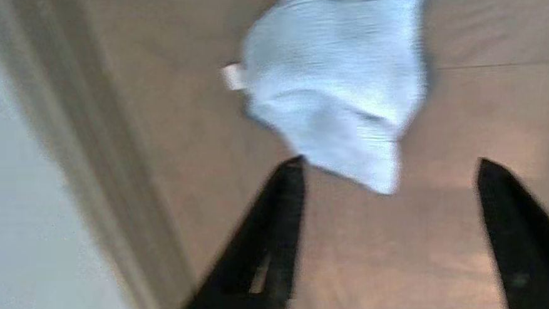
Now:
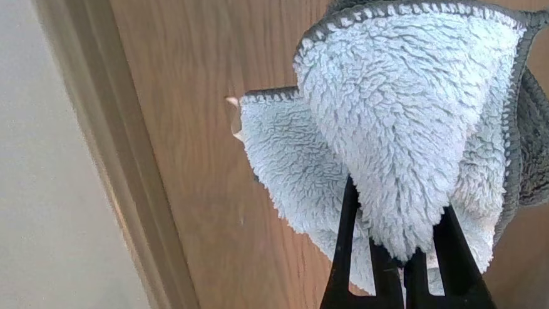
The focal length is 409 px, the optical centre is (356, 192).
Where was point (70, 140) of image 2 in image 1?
out of view
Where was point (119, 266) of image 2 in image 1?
out of view
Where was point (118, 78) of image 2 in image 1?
[164, 266]
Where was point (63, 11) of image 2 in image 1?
[108, 235]
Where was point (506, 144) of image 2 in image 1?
moved
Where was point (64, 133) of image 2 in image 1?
out of view
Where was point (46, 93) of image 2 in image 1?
out of view
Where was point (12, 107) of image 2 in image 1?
out of view
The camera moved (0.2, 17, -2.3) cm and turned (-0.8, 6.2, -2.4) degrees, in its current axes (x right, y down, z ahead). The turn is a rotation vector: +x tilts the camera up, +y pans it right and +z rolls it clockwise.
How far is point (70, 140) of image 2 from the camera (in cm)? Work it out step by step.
Same point in image 1: out of view, so can't triangulate
Estimated depth ≈ 35.6 cm
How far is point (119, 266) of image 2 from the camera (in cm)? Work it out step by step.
Same point in image 1: out of view, so can't triangulate
Estimated depth ≈ 43.8 cm
